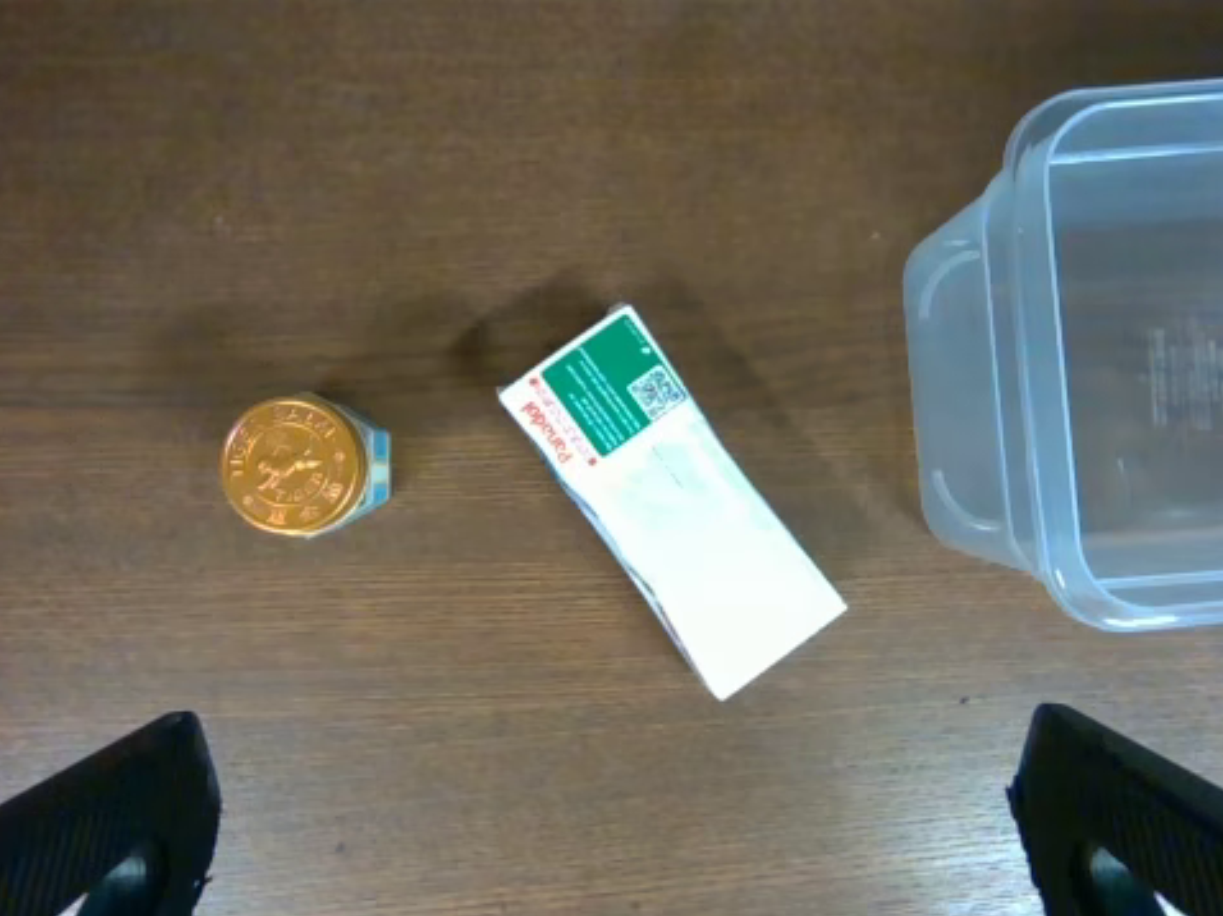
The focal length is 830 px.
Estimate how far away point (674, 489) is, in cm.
26.2
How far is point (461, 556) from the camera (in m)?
0.288
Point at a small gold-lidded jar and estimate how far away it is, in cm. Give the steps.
Position in the image: (305, 454)
Edge pixels: (305, 395), (305, 536)
Size in pixels = 536 - 395 = 141 px
Real size: about 4.0 cm
Depth = focal length * real size / size in pixels = 830 * 4.0 / 141 = 23.5 cm
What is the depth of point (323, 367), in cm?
28.6
